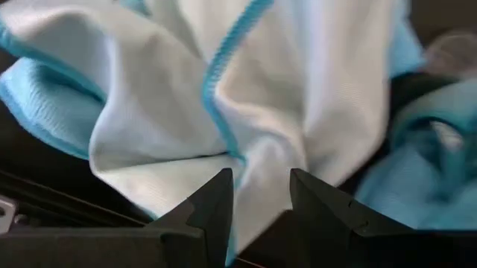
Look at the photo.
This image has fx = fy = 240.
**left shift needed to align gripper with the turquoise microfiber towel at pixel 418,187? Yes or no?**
No.

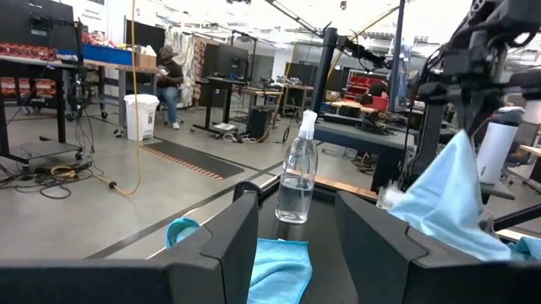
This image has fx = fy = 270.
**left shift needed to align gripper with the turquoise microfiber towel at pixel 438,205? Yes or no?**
No.

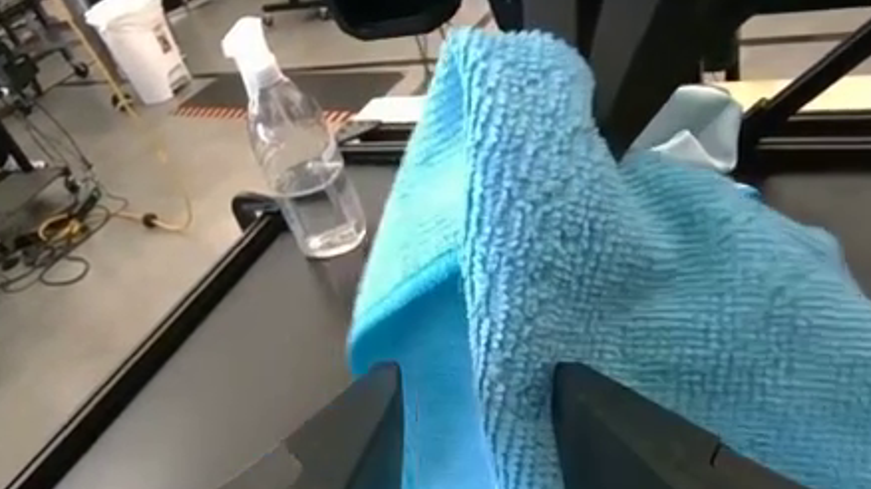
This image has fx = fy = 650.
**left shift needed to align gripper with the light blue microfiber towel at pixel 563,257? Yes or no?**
No.

